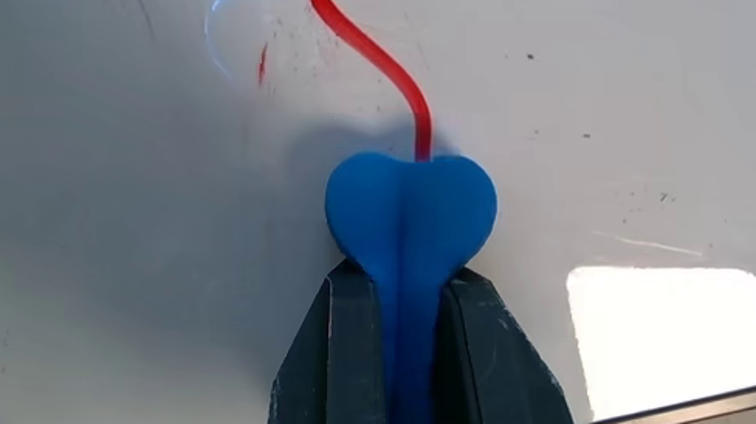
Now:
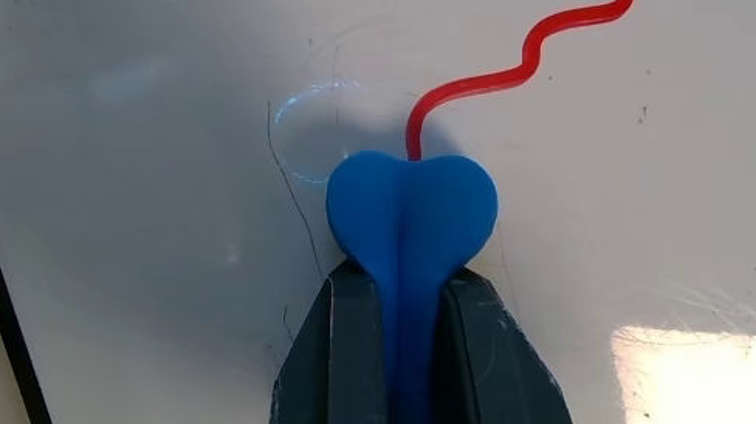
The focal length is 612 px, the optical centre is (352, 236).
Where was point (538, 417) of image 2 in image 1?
on the gripper
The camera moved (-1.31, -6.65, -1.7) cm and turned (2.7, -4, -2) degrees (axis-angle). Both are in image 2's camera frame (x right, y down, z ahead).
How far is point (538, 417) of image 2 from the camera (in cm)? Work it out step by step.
Same point in image 1: it moves with the camera, so can't triangulate
Estimated depth ≈ 8.2 cm
